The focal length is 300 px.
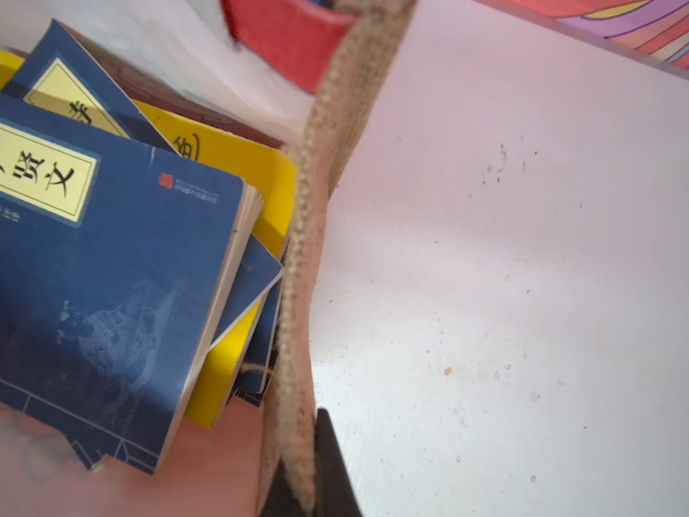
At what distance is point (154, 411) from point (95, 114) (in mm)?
152

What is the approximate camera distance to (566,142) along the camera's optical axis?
1.188 feet

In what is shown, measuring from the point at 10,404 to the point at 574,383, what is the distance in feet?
1.478

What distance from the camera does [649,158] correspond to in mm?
382

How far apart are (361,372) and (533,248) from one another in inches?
8.74

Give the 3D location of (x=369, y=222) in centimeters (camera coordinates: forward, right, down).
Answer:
(30.5, 2.2, -3.4)

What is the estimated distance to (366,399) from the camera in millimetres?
288

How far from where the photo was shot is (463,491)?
0.977 feet

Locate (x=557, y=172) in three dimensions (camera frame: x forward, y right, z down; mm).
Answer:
(355, 232, -89)

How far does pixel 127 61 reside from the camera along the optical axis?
15.7 cm

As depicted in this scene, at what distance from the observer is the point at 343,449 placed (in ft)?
0.916

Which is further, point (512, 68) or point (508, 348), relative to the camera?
point (512, 68)

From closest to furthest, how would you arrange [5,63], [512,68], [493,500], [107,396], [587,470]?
[107,396]
[5,63]
[493,500]
[587,470]
[512,68]

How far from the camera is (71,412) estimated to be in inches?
5.11

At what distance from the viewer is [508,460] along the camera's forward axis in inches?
12.20

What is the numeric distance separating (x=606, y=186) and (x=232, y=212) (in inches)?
16.46

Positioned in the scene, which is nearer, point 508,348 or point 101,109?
point 101,109

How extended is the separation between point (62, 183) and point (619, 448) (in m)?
0.511

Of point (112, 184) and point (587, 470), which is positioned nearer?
point (112, 184)

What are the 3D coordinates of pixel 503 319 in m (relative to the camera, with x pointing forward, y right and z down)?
(0.323, 0.161, 0.058)

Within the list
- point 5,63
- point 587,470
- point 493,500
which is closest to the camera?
point 5,63

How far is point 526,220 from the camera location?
341 mm

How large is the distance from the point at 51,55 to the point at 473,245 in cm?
35.7
